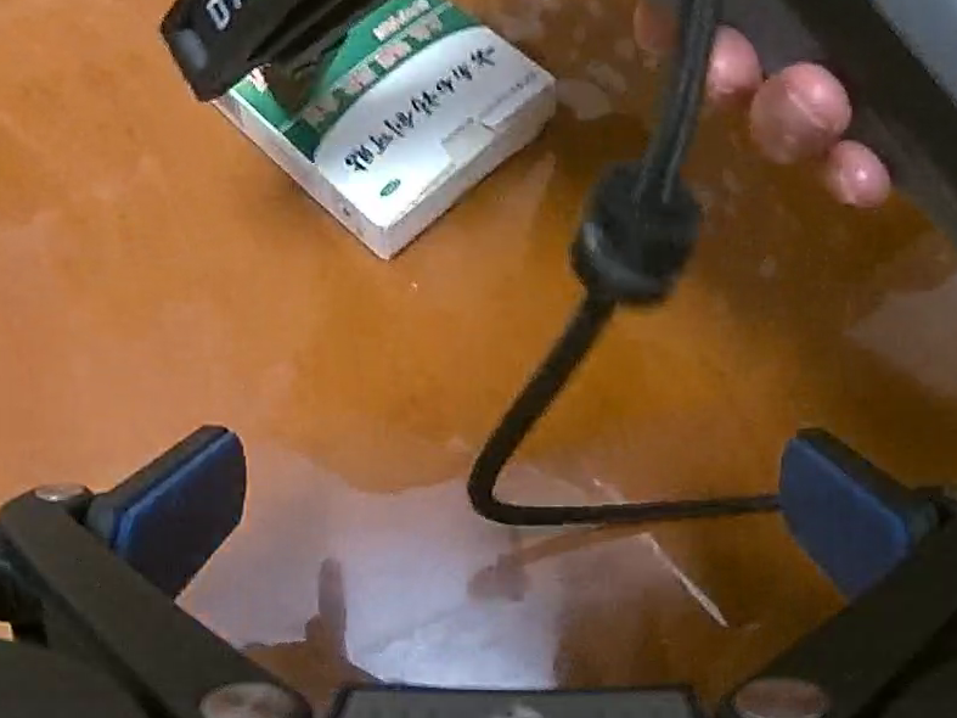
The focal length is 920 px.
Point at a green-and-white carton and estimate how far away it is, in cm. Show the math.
Position in the image: (426, 100)
Endpoints: (299, 183), (486, 27)
Apparent size = sqrt((486 - 299)^2 + (183 - 27)^2) = 244 px
Real size: about 6.6 cm
Depth = focal length * real size / apparent size = 920 * 6.6 / 244 = 24.9 cm
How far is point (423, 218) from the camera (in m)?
0.238
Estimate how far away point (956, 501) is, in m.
0.095
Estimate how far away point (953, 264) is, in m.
0.252
